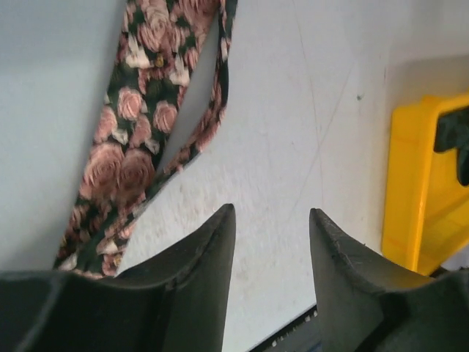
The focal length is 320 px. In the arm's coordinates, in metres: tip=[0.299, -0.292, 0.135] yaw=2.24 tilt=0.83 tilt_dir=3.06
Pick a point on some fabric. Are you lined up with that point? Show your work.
Fabric: pixel (165, 29)
Going straight down, the gripper lands at: (184, 163)
Error right in the picture ≈ 0.001 m
Error up in the picture ≈ 0.093 m
Picture right, in the arm's axes = (cos(yaw), sin(yaw)) = (cos(2.24), sin(2.24)) = (-0.620, 0.784)
Picture up, in the arm's axes = (-sin(yaw), cos(yaw)) = (-0.784, -0.620)
Move = error right × picture right + error up × picture up = 0.001 × (-0.620, 0.784) + 0.093 × (-0.784, -0.620) = (-0.074, -0.057) m
New position = tip + move = (0.299, -0.292) + (-0.074, -0.057) = (0.225, -0.349) m
Length of the move = √((-0.074)² + (-0.057)²) = 0.093 m
Lined up (within 0.02 m)? 0.093 ≥ 0.02, so no
